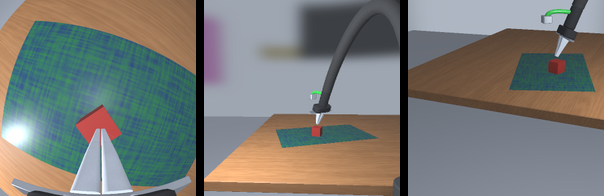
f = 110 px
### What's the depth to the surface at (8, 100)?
6.7 inches.

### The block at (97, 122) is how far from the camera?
5.1 inches.

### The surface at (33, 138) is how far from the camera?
6.7 inches.

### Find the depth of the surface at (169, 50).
6.7 inches.

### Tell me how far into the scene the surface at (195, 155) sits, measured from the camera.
6.8 inches.

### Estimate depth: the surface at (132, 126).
6.7 inches.

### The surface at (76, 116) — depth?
6.7 inches.

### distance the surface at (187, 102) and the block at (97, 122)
7.0 inches.

